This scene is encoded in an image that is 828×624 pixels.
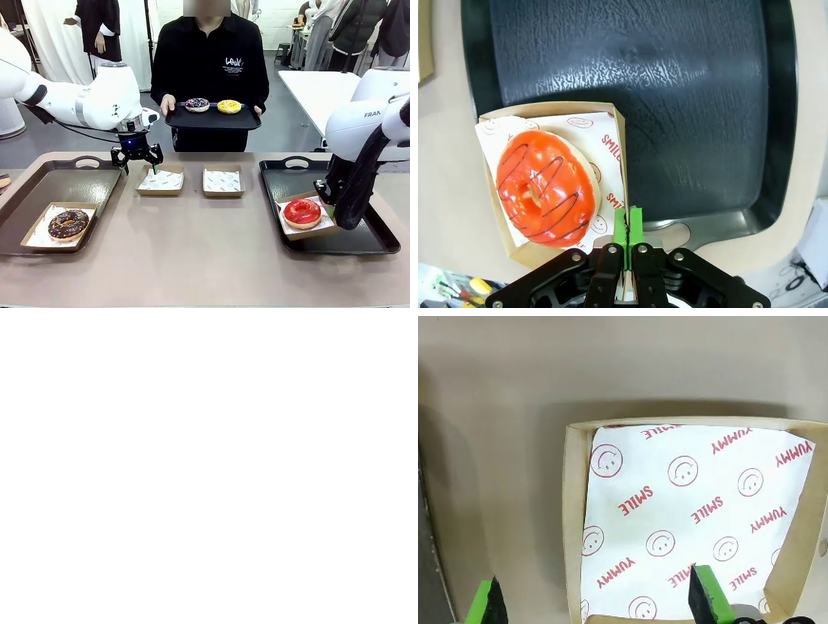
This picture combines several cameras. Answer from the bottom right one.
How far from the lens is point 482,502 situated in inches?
6.96

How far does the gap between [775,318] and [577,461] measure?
0.14 metres

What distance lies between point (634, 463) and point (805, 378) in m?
0.12

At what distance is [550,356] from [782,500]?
0.16 metres

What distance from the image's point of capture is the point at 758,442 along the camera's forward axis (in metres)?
0.19

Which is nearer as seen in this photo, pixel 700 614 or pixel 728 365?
pixel 700 614

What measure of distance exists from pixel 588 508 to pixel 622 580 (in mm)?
52

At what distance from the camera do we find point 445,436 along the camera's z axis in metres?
0.16

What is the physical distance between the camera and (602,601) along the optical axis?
201mm

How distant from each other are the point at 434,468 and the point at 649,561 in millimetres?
134

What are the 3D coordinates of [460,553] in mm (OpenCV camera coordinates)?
(-96, 50, 183)

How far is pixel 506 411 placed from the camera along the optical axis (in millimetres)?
165

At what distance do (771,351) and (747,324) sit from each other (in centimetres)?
2.1

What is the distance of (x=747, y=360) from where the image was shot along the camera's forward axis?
0.18 metres

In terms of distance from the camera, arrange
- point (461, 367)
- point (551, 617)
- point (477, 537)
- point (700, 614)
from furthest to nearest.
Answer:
point (551, 617) > point (477, 537) > point (461, 367) > point (700, 614)

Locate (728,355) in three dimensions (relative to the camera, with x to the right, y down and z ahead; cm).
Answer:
(5.7, -6.2, 17.4)

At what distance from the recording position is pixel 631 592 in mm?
204

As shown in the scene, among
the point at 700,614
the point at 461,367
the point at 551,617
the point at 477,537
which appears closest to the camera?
the point at 700,614

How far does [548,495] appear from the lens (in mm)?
181

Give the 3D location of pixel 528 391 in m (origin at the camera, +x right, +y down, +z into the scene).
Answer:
(-0.047, -0.039, 0.164)

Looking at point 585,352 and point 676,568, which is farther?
point 676,568

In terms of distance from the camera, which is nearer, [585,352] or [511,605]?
[585,352]

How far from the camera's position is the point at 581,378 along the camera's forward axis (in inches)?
6.55
